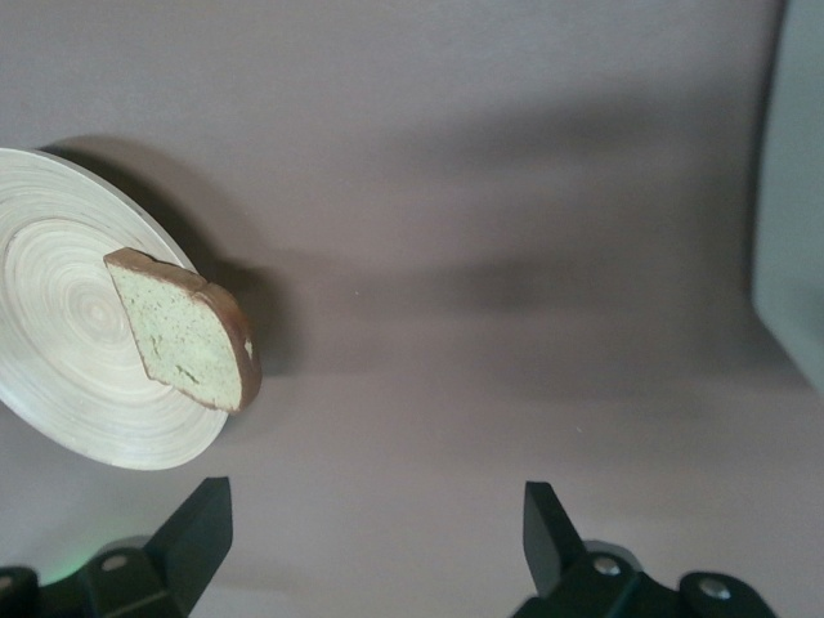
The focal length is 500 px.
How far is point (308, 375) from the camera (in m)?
0.430
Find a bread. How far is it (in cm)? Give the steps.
Pixel: (187, 335)
Edges: (165, 261), (220, 410)
Span in the image = sqrt((220 - 165)^2 + (410 - 261)^2) = 159 px
Physical span: about 11.9 cm
Depth = focal length * physical span / span in the image = 500 * 11.9 / 159 = 37.4 cm
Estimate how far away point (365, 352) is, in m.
0.404
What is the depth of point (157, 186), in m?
0.383
